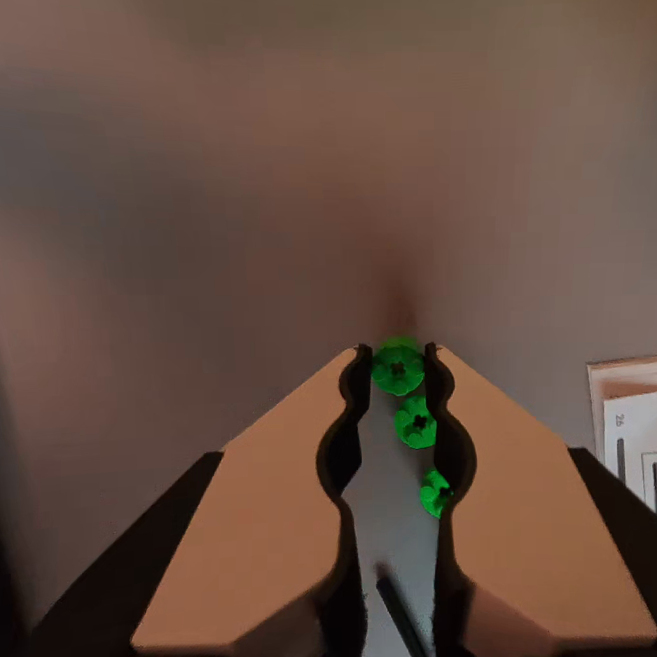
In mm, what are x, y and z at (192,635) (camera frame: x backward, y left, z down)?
(-64, 17, 39)

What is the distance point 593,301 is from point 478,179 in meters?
0.05

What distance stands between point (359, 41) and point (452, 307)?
83mm

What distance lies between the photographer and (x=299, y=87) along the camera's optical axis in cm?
16.8

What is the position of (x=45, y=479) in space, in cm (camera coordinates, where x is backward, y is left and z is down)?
(-18.8, 9.5, 5.3)

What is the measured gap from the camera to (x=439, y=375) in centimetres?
11.7

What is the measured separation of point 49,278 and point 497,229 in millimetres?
145

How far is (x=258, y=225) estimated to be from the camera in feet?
0.56

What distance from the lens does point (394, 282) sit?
0.16m

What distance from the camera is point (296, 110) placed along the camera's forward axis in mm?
168

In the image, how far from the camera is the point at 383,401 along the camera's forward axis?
163 millimetres

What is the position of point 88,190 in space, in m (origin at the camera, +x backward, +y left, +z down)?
(-0.182, 0.073, -0.042)

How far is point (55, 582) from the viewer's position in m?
0.19

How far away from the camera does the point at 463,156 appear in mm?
157

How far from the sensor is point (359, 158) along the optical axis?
164 millimetres
